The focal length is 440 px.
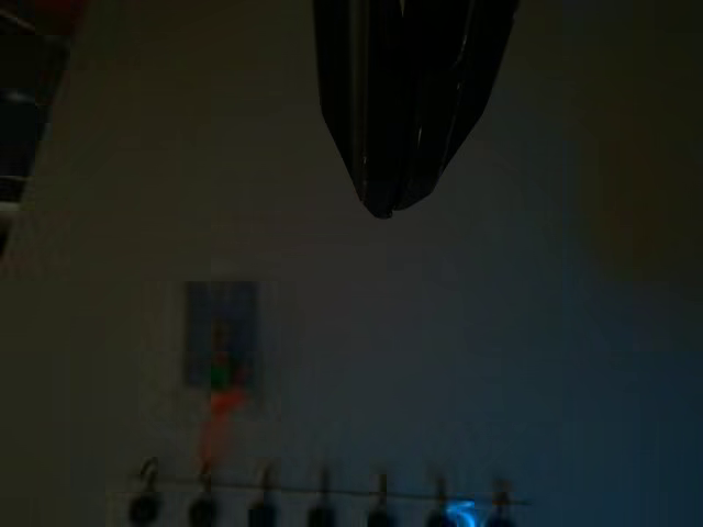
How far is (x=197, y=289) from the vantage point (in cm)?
37.2

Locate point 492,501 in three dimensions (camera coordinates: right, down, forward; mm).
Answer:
(103, 176, 336)

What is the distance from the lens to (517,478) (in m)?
0.34

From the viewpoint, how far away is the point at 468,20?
0.07 m

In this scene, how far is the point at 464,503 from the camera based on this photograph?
13.27 inches

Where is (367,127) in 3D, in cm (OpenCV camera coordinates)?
(0.2, -2.3, 7.6)

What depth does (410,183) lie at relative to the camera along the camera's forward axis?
0.09 meters

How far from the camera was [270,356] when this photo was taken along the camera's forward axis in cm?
36.1

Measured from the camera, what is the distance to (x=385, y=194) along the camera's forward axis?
92mm

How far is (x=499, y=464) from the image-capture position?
1.119 feet

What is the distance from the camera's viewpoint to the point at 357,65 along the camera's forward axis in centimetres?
6.9
